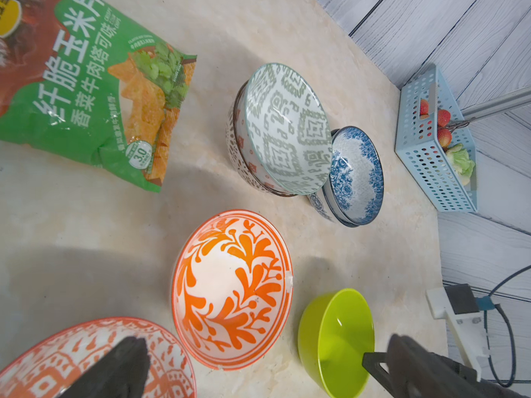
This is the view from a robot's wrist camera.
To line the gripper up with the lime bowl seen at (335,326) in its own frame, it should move 3.9 in right and 7.9 in down.
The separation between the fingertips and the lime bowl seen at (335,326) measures 10.8 in.
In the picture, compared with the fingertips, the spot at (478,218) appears higher.
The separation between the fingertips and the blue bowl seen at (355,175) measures 12.2 in.
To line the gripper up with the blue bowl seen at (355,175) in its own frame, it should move 5.5 in right and 2.1 in down.
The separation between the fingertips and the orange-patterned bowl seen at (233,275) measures 6.2 in.
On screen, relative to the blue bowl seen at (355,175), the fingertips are lower.
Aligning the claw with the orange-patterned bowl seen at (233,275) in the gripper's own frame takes 0.9 in left and 3.5 in down.
